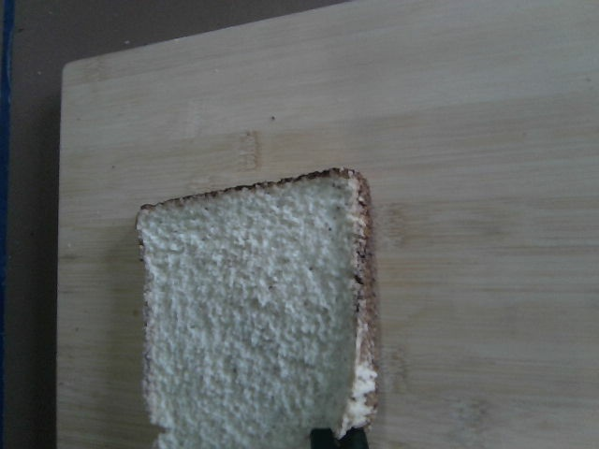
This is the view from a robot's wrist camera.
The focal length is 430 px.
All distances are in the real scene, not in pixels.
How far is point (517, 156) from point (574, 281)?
Roughly 50 mm in a straight line.
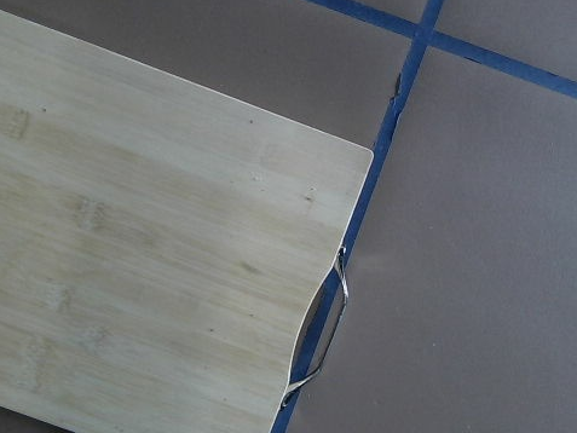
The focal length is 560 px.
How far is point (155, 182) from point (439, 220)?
Roughly 190 mm in a straight line.
